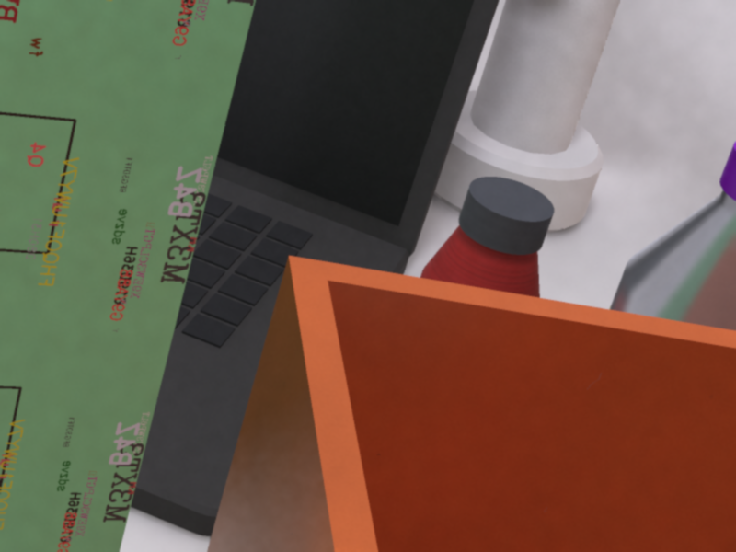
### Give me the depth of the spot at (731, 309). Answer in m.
0.588

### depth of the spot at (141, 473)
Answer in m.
0.637

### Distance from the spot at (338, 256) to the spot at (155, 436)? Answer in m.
0.171

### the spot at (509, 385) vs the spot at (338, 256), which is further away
spot at (338, 256)

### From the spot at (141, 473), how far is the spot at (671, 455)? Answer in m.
0.211

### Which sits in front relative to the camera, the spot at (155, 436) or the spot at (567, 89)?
spot at (155, 436)

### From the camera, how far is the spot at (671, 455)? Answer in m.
0.495

